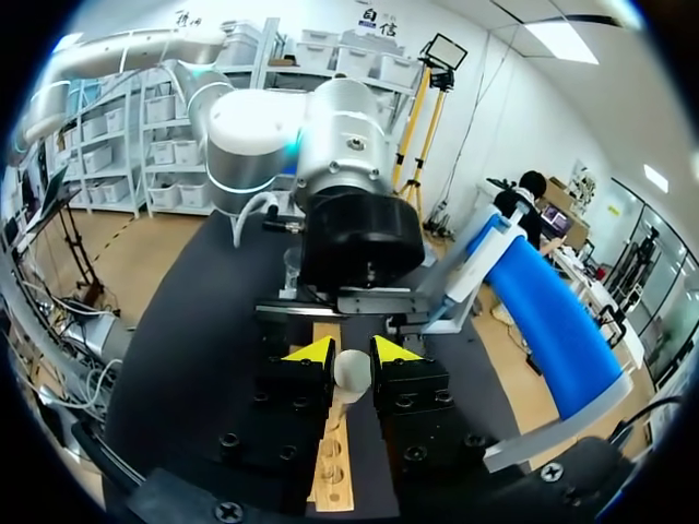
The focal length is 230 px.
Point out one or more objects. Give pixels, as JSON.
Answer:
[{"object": "white stopper", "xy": [353, 372]}]

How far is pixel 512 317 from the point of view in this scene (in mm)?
201

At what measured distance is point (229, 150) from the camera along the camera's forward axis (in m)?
0.186

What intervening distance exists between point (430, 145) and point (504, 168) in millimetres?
1123

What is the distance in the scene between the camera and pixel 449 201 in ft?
8.345

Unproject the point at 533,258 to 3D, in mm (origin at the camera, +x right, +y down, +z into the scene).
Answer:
(195, 4, 196)

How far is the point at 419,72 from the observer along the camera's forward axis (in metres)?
1.256

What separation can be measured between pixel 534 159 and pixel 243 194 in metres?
3.497

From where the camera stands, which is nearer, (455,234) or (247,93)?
(247,93)

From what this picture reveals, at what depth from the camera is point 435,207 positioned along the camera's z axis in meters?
2.583

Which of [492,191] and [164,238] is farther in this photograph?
[492,191]

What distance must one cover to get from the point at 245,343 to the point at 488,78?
2.965 m

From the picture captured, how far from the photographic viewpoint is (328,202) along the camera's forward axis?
118 millimetres

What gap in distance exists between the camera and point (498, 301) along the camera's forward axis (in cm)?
179.6

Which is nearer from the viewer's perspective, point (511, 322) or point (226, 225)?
point (226, 225)

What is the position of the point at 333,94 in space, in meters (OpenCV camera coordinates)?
(-0.023, -0.177, 0.209)

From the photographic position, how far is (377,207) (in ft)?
0.359

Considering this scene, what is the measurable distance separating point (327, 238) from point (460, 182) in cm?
275.6
